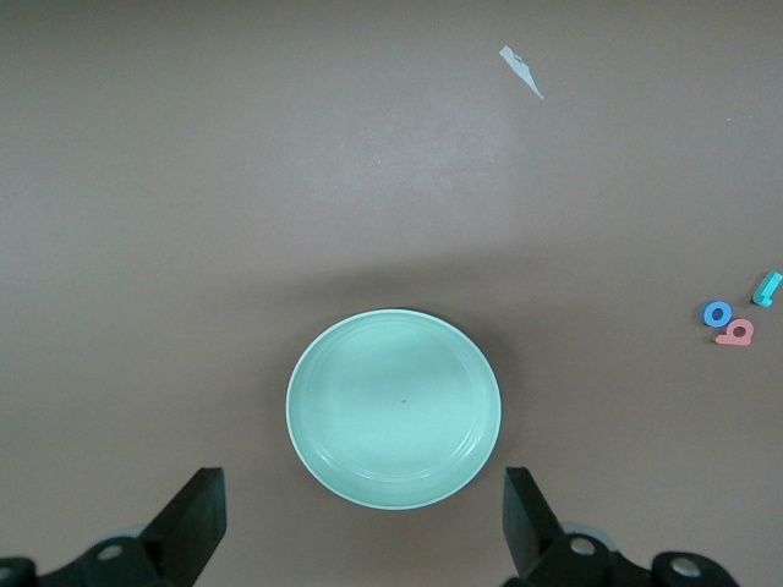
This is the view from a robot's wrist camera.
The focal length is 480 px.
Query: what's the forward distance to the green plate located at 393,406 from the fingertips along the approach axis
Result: 0.286 m
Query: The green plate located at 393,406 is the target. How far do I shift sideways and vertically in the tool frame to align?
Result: right by 0.008 m, down by 0.066 m
